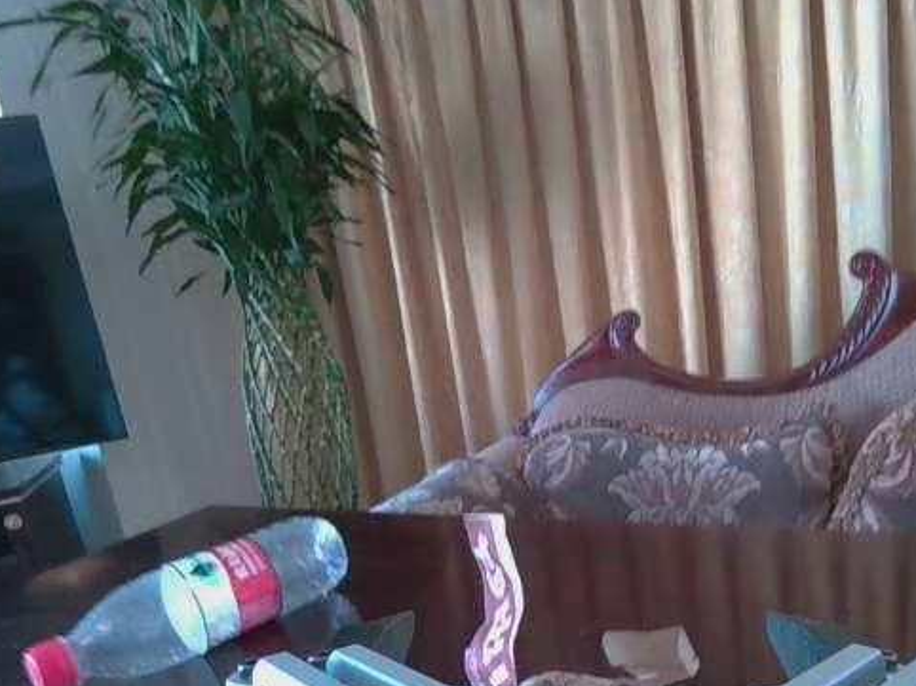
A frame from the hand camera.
> Not the length, the width: how wide is the bottle? Use inches. Number only.
2.5
